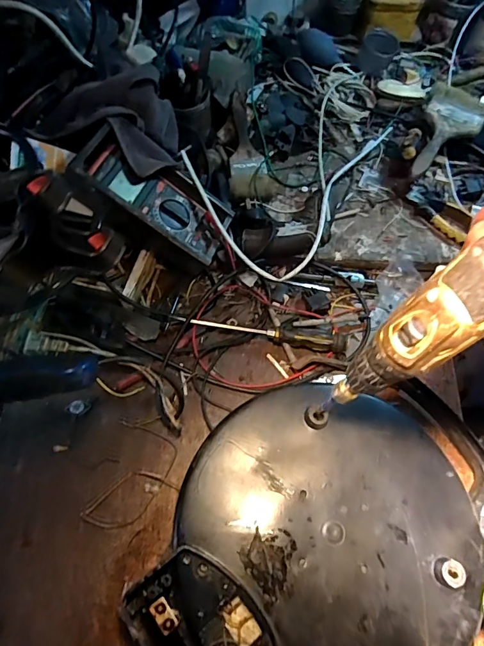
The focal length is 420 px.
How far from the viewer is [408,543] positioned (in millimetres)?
414

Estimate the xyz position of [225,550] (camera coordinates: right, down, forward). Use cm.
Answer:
(-1.6, 22.0, 40.4)

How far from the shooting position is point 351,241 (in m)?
0.625

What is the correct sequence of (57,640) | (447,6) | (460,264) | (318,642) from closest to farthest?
(460,264), (318,642), (57,640), (447,6)

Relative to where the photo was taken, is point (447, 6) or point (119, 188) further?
point (447, 6)

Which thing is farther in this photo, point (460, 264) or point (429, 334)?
point (429, 334)

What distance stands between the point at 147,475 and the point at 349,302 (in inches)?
14.33

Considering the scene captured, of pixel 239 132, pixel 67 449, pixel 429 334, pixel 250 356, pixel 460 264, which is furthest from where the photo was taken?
pixel 239 132

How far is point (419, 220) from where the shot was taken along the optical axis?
645 mm

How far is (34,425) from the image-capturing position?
20.12 inches

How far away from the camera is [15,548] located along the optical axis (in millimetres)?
461

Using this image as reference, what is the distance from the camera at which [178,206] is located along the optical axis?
0.561 m

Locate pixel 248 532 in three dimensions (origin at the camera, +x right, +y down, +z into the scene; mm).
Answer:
(7, 207, 412)

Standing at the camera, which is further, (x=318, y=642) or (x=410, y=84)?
(x=410, y=84)

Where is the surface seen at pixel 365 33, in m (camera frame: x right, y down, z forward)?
(0.230, -0.537, 0.775)

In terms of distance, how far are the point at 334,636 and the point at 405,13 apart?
0.956 meters

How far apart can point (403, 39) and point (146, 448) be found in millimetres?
859

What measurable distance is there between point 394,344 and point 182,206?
0.370 metres

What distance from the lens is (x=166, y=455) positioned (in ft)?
1.665

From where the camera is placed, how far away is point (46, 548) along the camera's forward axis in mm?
458

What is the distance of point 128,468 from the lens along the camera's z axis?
49.5 centimetres

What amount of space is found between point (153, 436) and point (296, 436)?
17.8cm

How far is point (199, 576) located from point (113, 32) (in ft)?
2.442
